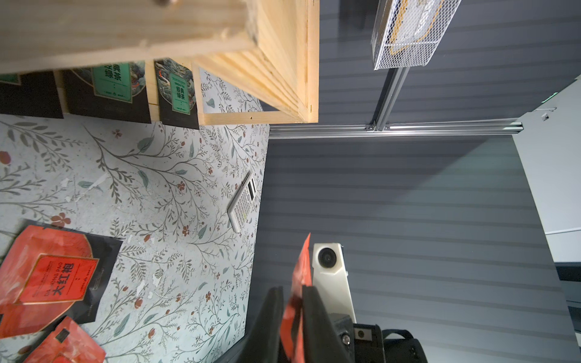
The axial distance from the jaws to the end red tea bag at [67, 345] is 0.045 meters.
Centering the tool tip on the end red tea bag at [67, 345] calls for a sideways translation of 0.214 meters to the left.
In the eye-in-hand camera, the up/down gap between the gripper's aim and the end red tea bag at [67, 345] is 0.132 meters down.
